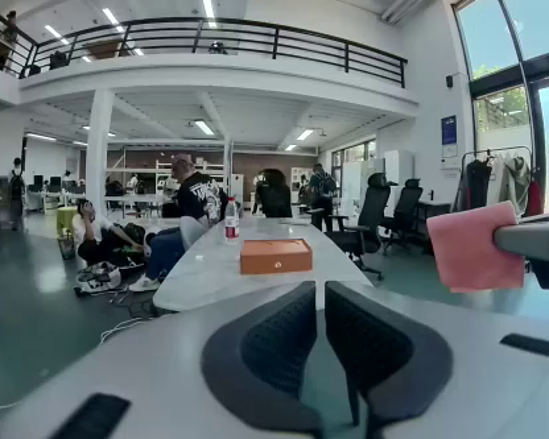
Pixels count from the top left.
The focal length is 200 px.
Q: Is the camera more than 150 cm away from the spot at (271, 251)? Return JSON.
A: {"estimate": false}
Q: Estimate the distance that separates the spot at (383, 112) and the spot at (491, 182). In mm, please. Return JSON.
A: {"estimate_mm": 2156}
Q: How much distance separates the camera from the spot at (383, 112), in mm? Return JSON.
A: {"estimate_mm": 2837}
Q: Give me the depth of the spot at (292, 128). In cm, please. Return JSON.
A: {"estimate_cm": 470.1}
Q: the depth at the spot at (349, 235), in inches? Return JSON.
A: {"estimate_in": 78.2}
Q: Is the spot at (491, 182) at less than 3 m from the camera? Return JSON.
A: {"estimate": true}
